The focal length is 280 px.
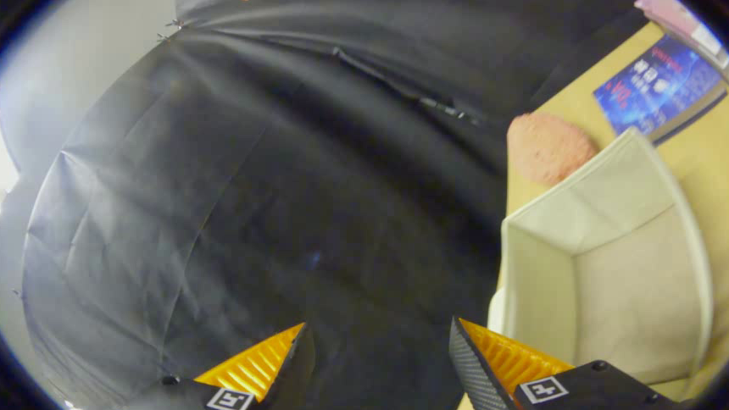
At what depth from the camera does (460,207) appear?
718mm

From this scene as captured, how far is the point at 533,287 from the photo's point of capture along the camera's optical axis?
0.230 metres

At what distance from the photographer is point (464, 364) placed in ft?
0.334

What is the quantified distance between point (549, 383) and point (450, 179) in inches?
27.74

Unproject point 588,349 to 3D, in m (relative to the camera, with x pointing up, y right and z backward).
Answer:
(-0.187, 0.255, -0.196)

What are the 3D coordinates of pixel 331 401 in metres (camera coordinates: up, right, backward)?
(-0.499, -0.082, -0.471)

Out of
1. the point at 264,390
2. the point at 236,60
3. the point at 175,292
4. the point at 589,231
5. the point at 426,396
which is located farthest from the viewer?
the point at 236,60

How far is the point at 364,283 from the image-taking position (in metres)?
0.575

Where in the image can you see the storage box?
(620,277)

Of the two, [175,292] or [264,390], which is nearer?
[264,390]

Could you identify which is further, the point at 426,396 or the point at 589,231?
the point at 426,396

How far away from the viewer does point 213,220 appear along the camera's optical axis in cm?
51.8

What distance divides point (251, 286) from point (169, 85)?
2.103ft

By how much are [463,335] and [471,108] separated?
0.786 metres

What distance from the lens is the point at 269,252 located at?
1.754 feet

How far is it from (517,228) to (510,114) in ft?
2.026

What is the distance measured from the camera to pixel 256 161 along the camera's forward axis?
1.882ft

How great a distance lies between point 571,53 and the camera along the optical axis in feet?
1.476
